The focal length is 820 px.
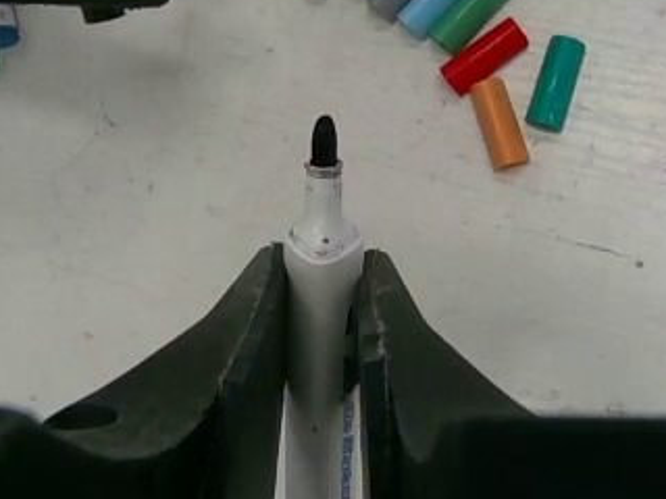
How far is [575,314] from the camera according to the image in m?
0.272

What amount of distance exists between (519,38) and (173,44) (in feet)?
0.447

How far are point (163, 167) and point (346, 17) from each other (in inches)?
3.67

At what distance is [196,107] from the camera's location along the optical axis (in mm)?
317

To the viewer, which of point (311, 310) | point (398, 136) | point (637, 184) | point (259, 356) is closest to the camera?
point (259, 356)

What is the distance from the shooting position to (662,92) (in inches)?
10.23

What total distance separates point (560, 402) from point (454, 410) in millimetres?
208

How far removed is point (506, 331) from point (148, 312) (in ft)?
0.459

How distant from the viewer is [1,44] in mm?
341

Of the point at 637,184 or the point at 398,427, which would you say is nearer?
the point at 398,427

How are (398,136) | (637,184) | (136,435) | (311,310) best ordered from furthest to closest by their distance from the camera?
(398,136), (637,184), (311,310), (136,435)

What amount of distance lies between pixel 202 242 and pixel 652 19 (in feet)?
0.594

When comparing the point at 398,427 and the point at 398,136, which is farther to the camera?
the point at 398,136

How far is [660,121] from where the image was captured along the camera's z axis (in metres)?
0.260

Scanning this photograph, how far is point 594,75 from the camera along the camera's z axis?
0.267 meters

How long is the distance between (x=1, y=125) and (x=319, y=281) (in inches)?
10.39

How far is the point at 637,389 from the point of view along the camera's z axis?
0.874 feet

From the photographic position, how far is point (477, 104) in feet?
0.901

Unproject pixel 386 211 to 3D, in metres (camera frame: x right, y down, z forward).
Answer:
(0.019, -0.014, 0.293)

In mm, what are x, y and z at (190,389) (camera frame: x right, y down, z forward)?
(-15, 14, 87)

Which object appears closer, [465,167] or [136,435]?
[136,435]

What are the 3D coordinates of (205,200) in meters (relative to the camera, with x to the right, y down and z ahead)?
(-0.049, -0.019, 0.317)

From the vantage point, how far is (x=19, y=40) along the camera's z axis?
343 millimetres
